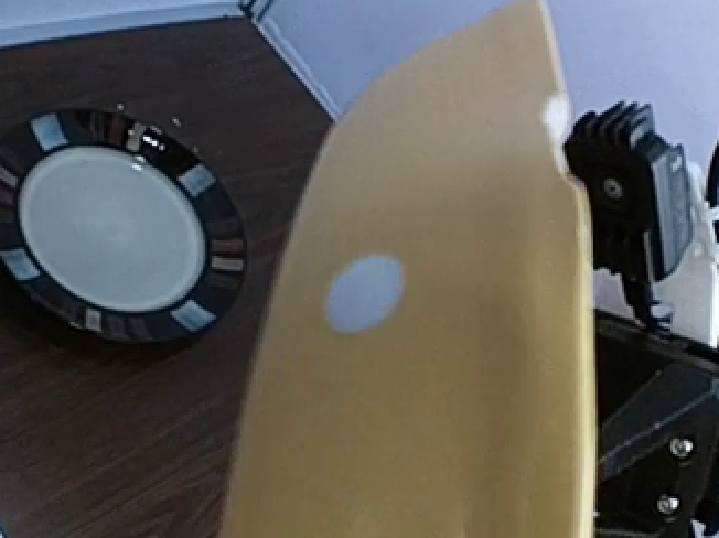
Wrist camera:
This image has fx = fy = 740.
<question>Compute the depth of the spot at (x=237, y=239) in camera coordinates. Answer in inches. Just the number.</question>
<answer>24.2</answer>
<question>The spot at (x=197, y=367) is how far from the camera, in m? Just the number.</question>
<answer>0.553</answer>
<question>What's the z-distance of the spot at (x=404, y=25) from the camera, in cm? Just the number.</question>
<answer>82.9</answer>
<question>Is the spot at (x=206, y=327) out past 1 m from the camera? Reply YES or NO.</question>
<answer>NO</answer>
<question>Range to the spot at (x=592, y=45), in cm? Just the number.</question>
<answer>72.5</answer>
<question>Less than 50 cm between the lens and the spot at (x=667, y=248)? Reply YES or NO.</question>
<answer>YES</answer>
